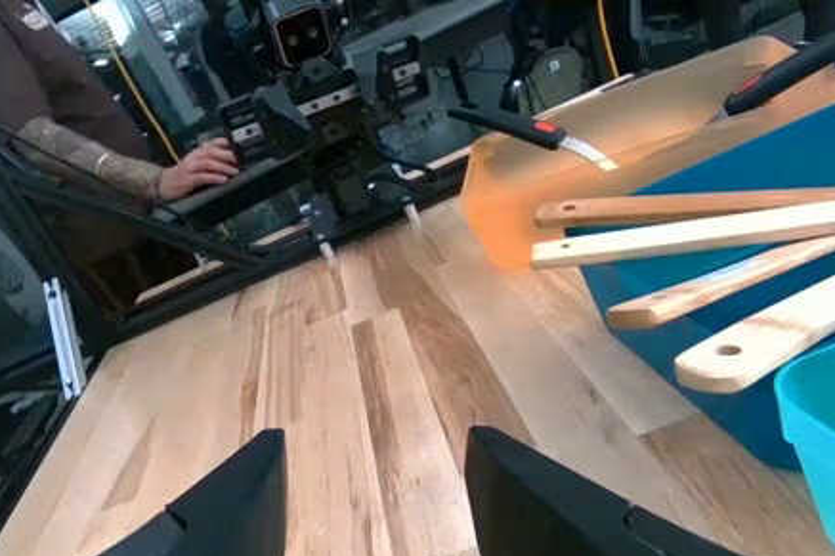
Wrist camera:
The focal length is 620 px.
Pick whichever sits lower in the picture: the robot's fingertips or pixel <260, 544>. pixel <260, 544>
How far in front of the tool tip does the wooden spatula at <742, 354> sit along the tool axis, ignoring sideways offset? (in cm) 9.8
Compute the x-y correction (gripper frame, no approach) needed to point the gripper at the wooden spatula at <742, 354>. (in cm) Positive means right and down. [12.8, 2.1]
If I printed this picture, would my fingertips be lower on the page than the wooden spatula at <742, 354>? yes
